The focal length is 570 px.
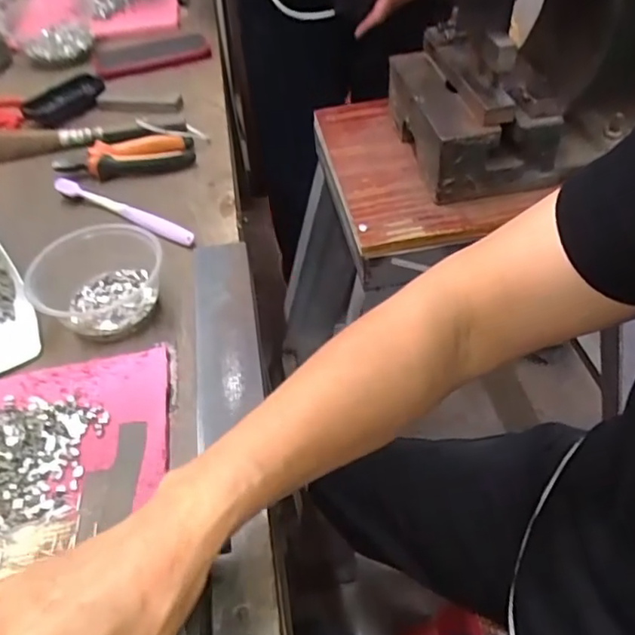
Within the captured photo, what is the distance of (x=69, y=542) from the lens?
1.134ft

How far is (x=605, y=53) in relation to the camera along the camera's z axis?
0.557 metres

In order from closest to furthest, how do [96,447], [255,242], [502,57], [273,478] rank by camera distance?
[273,478] < [96,447] < [502,57] < [255,242]

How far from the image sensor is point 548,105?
1.879 feet

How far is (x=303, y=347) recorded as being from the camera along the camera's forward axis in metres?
1.156

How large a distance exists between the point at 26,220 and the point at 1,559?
0.341 meters

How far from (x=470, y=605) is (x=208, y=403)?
13.41 inches

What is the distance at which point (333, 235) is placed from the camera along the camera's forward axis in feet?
3.048

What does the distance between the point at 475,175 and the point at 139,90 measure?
447mm

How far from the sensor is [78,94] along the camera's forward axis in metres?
0.744

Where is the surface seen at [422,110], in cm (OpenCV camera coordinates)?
(11.4, -22.5, 61.7)

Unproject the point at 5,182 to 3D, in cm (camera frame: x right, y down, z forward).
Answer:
(-36.2, -15.7, 66.1)

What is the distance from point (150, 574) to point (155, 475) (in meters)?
0.128

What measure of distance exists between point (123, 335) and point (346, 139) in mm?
401

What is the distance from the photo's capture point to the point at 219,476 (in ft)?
0.930

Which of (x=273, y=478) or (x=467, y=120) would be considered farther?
(x=467, y=120)

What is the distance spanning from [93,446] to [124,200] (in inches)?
11.46

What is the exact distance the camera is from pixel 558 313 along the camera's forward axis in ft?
1.048

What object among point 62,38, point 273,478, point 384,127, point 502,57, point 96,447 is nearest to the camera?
point 273,478

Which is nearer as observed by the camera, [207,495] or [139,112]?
[207,495]

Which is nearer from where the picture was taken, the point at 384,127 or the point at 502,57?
the point at 502,57

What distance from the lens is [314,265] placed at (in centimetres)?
98.0

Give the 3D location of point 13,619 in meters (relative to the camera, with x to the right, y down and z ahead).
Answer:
(-0.127, 0.126, 0.238)
